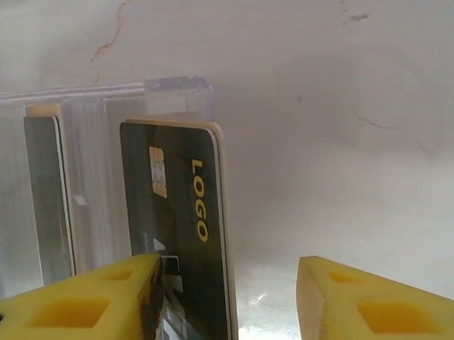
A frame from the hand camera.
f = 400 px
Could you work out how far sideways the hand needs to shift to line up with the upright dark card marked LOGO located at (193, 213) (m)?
0.009 meters left.
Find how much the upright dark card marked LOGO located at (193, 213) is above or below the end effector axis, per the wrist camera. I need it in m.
0.015 meters up.
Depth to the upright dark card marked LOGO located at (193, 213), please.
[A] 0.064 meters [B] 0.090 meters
B
